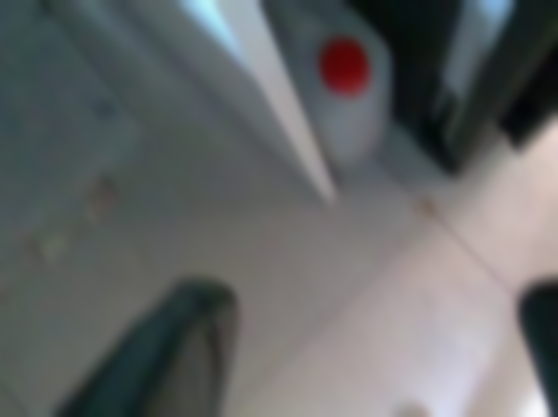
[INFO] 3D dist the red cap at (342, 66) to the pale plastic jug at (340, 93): 0.9 inches.
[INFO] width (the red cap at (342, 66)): 1.7 inches.
